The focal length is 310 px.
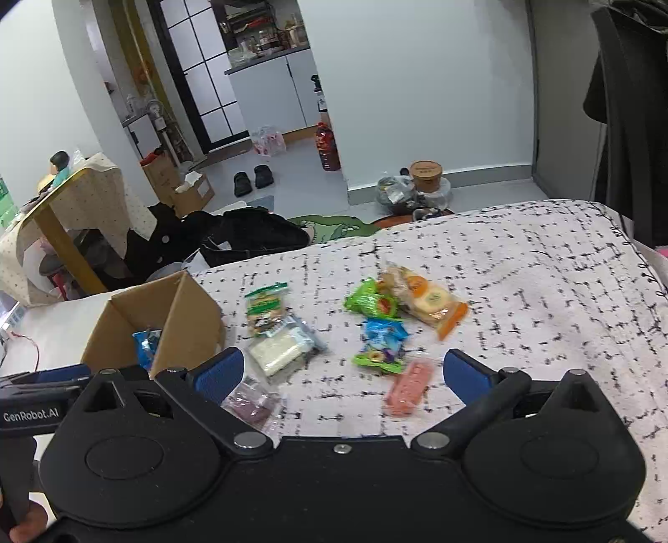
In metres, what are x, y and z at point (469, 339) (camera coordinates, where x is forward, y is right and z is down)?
(0.283, 0.124, 0.063)

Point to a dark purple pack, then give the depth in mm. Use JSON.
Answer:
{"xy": [250, 403], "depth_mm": 276}

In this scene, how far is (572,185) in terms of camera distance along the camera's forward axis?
959 mm

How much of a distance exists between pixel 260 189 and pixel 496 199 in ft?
4.380

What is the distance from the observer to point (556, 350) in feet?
0.776

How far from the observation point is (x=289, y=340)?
1.040ft

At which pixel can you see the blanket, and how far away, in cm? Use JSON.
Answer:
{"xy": [542, 292], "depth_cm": 27.0}

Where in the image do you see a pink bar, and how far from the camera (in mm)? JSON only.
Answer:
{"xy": [409, 386], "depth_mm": 250}

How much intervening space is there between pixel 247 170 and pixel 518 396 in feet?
7.711

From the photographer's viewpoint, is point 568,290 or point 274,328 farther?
point 274,328

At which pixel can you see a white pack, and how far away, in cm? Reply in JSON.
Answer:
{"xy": [279, 351], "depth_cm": 31.0}

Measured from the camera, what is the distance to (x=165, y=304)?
14.00 inches

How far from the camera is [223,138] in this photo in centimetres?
284.5

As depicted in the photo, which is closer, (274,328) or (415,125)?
(274,328)

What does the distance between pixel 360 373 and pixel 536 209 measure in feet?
1.073

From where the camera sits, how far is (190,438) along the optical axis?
2.03 inches

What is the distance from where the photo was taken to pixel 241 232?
1.082 m

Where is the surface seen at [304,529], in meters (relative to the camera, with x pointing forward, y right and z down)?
(0.035, -0.006, 0.038)

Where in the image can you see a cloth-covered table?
[75,200]

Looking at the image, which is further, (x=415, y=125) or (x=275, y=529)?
(x=415, y=125)

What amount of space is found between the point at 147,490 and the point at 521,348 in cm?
30.1

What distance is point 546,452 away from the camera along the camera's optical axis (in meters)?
0.044

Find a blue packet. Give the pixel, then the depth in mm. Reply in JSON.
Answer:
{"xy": [384, 334], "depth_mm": 286}
